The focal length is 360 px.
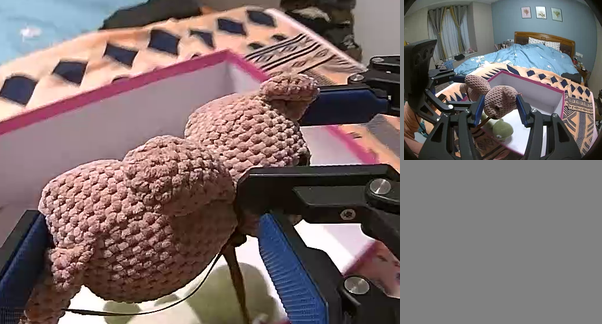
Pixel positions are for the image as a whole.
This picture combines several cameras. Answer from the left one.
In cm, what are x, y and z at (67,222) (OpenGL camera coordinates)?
(-4.1, -2.0, -10.6)

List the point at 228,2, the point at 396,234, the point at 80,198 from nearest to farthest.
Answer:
the point at 396,234, the point at 80,198, the point at 228,2

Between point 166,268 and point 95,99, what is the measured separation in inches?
8.76

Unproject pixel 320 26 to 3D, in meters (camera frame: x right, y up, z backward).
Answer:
(0.588, 0.624, -1.532)

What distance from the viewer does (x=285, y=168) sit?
11.5 centimetres

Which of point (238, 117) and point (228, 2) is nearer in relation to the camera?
point (238, 117)

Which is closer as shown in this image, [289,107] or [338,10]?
[289,107]

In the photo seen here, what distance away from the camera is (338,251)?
1.043 ft

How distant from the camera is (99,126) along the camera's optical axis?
318 mm

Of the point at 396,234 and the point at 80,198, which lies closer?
the point at 396,234

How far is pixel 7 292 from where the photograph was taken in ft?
0.247

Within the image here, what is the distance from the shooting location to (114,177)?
11.1cm

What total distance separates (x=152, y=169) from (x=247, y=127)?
44 mm

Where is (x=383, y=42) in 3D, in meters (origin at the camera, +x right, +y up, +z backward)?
(0.919, 0.551, -1.515)

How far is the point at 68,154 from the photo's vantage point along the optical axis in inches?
12.43

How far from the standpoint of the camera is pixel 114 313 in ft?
0.816

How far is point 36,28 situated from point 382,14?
150.6 centimetres

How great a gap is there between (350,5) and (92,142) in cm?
163.6

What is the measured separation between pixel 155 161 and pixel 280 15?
683mm

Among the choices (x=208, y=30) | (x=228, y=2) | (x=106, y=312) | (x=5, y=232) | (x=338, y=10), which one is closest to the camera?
(x=106, y=312)

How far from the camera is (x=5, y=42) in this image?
80.4 cm

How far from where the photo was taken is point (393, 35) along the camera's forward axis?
1450 millimetres

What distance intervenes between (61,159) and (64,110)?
52mm
